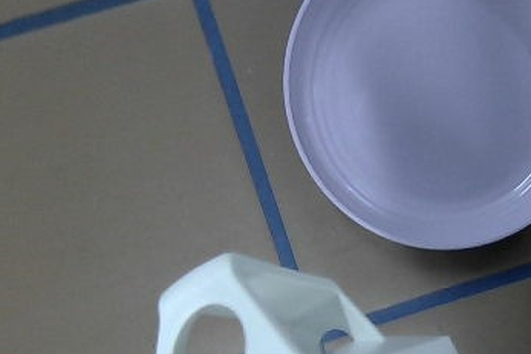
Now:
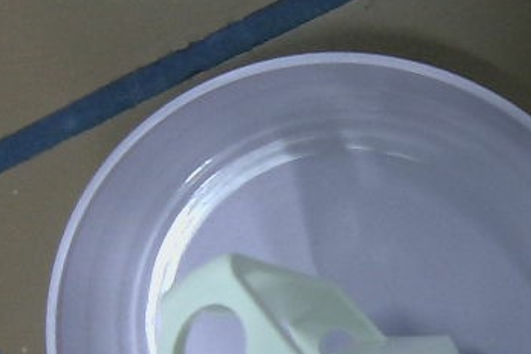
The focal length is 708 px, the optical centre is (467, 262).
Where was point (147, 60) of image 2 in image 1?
out of view
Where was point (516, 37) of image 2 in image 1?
out of view
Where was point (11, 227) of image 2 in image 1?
out of view
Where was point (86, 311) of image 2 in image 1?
[305, 40]
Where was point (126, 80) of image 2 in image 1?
out of view
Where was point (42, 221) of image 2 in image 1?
out of view
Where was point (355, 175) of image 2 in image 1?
out of view
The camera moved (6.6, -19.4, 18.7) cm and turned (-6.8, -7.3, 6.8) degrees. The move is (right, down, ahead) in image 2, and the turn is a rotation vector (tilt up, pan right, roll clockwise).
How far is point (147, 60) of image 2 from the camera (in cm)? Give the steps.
In image 1: out of view, so can't triangulate
Estimated depth ≈ 23.7 cm
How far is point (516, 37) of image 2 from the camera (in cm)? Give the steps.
In image 1: out of view, so can't triangulate
Estimated depth ≈ 23.6 cm
